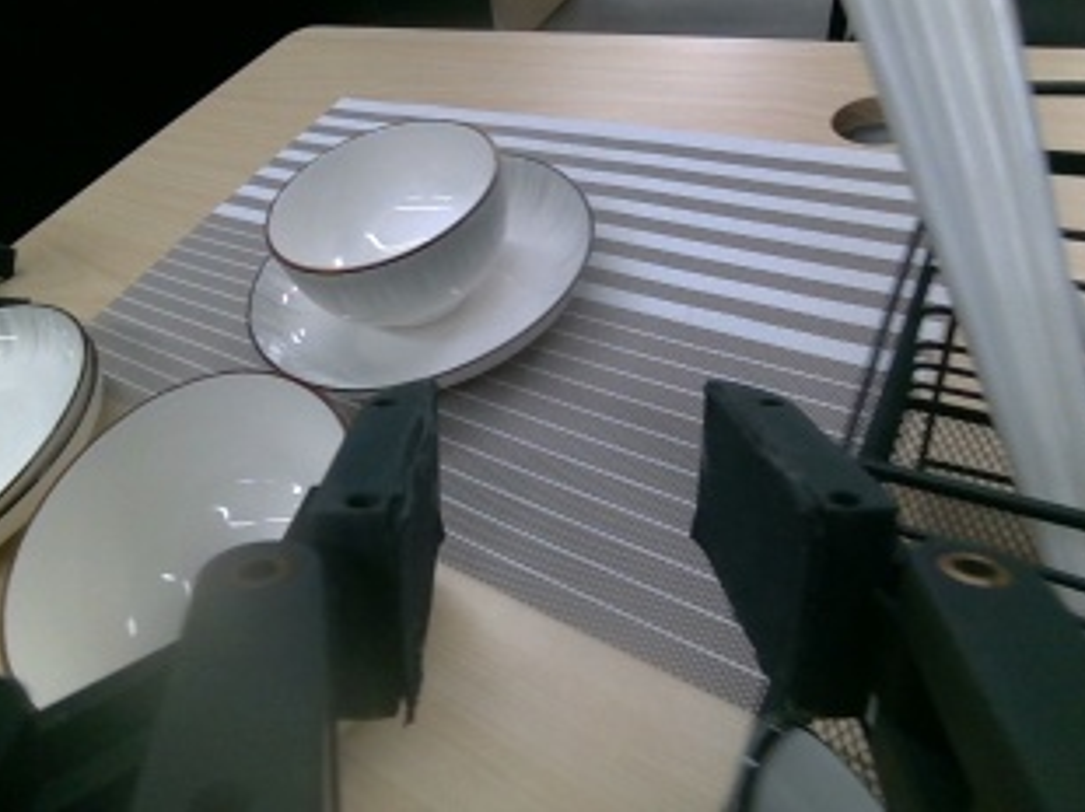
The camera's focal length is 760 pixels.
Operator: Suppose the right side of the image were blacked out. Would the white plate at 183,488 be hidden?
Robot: no
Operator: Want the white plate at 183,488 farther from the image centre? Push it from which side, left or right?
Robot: right
